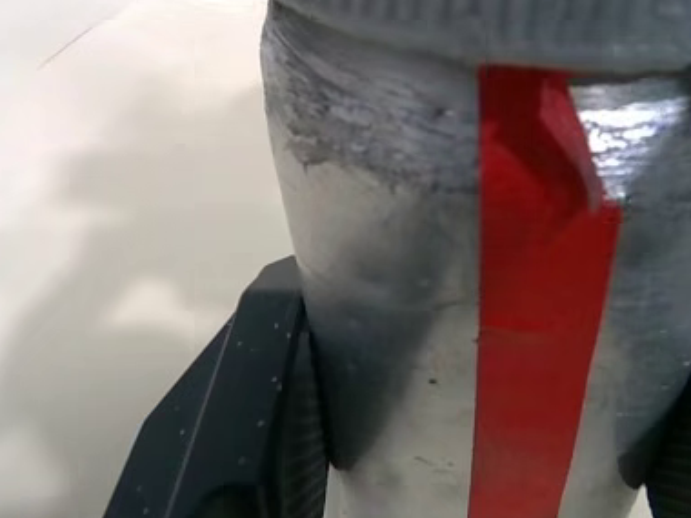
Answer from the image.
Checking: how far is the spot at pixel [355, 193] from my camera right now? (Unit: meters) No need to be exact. 0.06
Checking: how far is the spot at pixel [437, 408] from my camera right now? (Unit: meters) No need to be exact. 0.06
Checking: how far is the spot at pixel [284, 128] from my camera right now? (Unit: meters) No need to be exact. 0.06
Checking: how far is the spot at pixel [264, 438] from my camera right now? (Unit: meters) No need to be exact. 0.06
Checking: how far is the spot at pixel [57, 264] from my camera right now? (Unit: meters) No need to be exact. 0.27
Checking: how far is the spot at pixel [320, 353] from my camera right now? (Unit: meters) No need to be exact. 0.07
